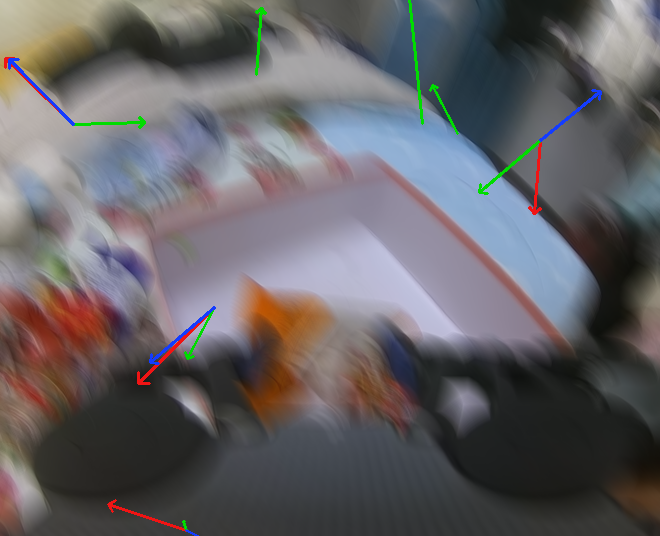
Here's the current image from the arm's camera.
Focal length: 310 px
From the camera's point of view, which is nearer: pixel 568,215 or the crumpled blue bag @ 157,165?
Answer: Pretty sure it's the crumpled blue bag @ 157,165.
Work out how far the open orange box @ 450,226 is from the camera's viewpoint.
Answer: That's 330 millimeters.
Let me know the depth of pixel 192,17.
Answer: Approximately 994 millimeters.
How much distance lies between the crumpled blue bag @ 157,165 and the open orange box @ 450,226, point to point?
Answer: Estimated: 445 millimeters.
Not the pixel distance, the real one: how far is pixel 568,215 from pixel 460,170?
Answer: Just about 1678 millimeters.
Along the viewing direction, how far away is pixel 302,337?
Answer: 150 millimeters from the camera.
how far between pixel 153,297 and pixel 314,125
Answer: Approximately 500 millimeters.
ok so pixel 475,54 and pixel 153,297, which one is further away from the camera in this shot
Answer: It would be pixel 475,54.
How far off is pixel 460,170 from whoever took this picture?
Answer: That's 664 millimeters.
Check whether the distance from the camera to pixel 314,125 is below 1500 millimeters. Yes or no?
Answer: yes
